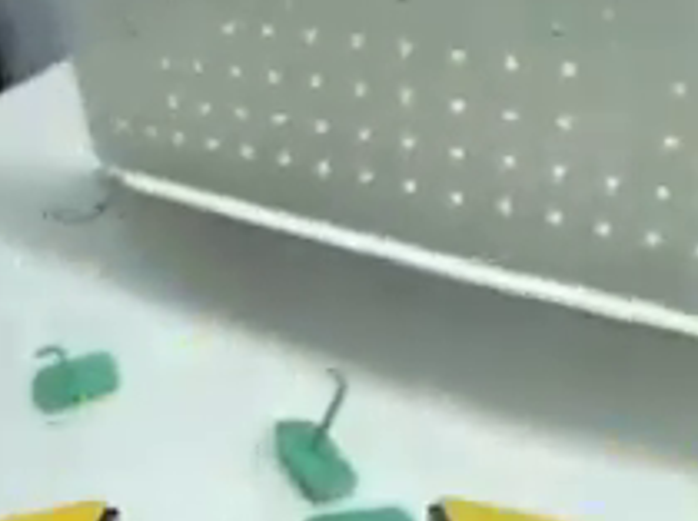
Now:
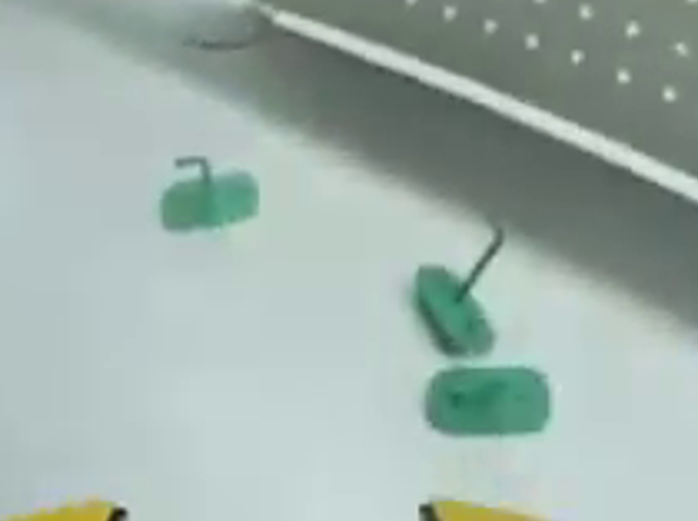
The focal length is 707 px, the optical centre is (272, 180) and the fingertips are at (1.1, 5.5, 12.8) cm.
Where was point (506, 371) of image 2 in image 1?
[370, 511]
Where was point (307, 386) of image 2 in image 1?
out of view
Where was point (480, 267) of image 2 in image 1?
[330, 416]
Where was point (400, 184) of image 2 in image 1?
[254, 340]
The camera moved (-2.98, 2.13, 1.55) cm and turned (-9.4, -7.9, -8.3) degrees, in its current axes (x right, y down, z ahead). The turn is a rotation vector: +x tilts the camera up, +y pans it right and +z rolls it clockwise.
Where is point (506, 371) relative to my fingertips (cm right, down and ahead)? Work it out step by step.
Match in image 1: (370, 511)
Lens distortion: too large to triangulate
Depth by eye ≈ 24.0 cm
Right of the camera ≈ 8.5 cm
Down from the camera ≈ 6.9 cm
Offset = (right, down, depth) − fingertips = (8.5, 6.9, 24.0) − (1.1, 5.5, 12.8) = (7.4, 1.4, 11.2) cm
Would the fingertips close on that exact spot? no
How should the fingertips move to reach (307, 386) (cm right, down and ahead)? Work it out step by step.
Match in image 1: out of view, so can't triangulate
Depth by eye ≈ 25.2 cm
Right of the camera ≈ 1.3 cm
Down from the camera ≈ 7.6 cm
Offset = (right, down, depth) − fingertips = (1.3, 7.6, 25.2) − (1.1, 5.5, 12.8) = (0.2, 2.1, 12.4) cm
Would the fingertips close on that exact spot? no
